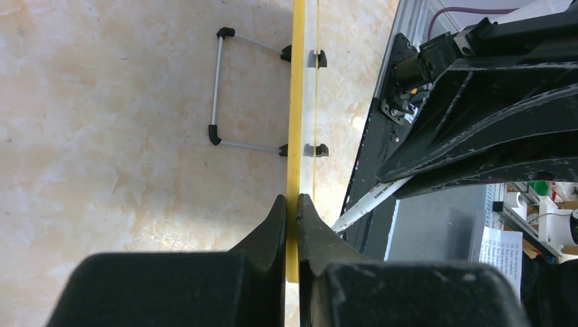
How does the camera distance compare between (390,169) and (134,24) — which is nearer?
(390,169)

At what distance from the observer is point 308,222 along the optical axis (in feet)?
0.338

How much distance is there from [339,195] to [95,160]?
0.335m

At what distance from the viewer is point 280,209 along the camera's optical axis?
117 mm

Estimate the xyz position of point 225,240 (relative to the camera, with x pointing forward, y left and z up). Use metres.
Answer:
(0.361, 0.084, -0.095)

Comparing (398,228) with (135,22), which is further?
(398,228)

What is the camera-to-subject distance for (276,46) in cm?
43.8

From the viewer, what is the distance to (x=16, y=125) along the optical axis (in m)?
0.261

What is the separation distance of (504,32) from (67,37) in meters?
0.366

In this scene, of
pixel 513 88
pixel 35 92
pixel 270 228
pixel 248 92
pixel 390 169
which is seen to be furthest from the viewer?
pixel 248 92

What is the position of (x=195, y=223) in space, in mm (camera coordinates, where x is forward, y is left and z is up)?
(343, 114, -70)

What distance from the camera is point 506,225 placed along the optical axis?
2.668ft

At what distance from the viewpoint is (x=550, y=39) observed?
13.1cm

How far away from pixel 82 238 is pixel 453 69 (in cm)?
34.0

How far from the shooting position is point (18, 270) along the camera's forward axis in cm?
25.2

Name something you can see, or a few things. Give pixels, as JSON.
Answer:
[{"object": "wire stand", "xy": [216, 95]}]

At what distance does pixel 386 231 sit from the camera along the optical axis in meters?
0.530

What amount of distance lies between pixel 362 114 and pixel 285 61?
176 millimetres
